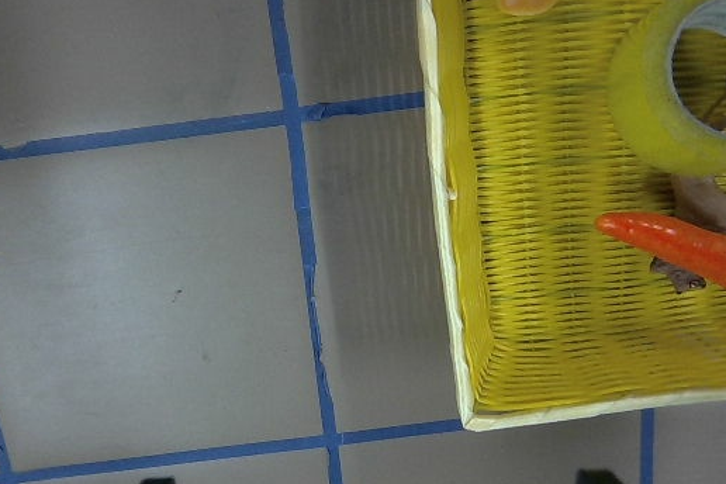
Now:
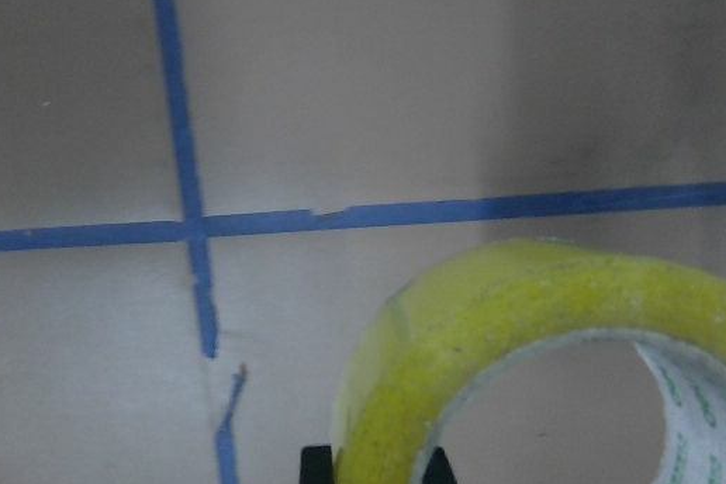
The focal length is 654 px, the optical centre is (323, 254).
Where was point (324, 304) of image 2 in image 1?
[20, 211]
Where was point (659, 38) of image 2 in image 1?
[209, 20]
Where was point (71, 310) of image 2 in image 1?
out of view
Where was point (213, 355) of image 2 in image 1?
out of view
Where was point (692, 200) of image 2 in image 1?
[249, 125]
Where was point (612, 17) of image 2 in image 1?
[177, 7]
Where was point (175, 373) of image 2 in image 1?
out of view
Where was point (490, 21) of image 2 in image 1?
[100, 12]
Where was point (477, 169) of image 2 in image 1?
[108, 111]
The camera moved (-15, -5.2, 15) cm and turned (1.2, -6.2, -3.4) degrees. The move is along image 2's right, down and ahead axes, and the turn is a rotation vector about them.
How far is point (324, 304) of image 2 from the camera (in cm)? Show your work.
Same point in image 1: (20, 211)
Lens distortion: small
Corrected for the turn = (20, 211) rotated by (-1.2, 6.2, 3.4) degrees = (105, 211)
Shift in x = 105 − 324 = -219 px
Pixels from centre = 105 − 323 = -218 px
Depth = (focal length × move right − pixels from centre × move ahead) ÷ shift = (654 × (-15) − (-218) × 15) ÷ (-219) = (-9810 − (-3270)) ÷ (-219) = -6540 ÷ (-219) = 29.9 cm
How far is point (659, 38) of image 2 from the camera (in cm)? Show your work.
Same point in image 1: (209, 20)
Lens distortion: small
Corrected for the turn = (209, 20) rotated by (-1.2, 6.2, 3.4) degrees = (295, 34)
Shift in x = 295 − 659 = -364 px
Pixels from centre = 295 − 323 = -28 px
Depth = (focal length × move right − pixels from centre × move ahead) ÷ shift = (654 × (-15) − (-28) × 15) ÷ (-364) = (-9810 − (-420)) ÷ (-364) = -9390 ÷ (-364) = 25.8 cm
